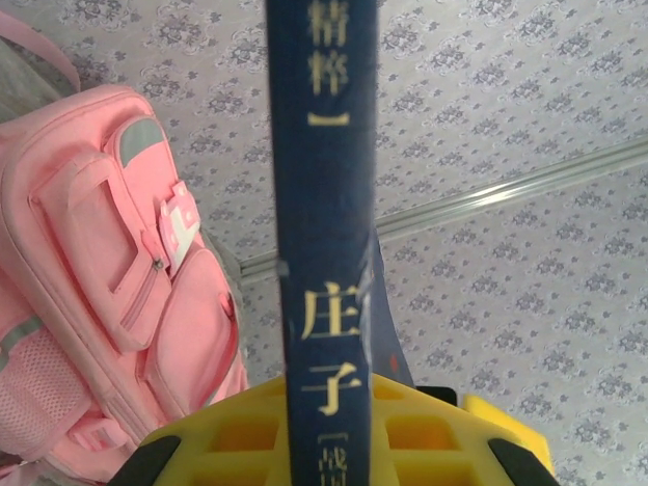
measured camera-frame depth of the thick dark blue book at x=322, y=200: 43 mm
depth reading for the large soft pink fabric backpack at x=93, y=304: 294 mm
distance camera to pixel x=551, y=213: 841 mm
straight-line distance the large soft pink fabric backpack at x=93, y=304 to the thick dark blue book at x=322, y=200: 305 mm
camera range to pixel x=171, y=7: 467 mm
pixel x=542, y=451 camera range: 129 mm
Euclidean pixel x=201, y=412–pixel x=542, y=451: 115 mm
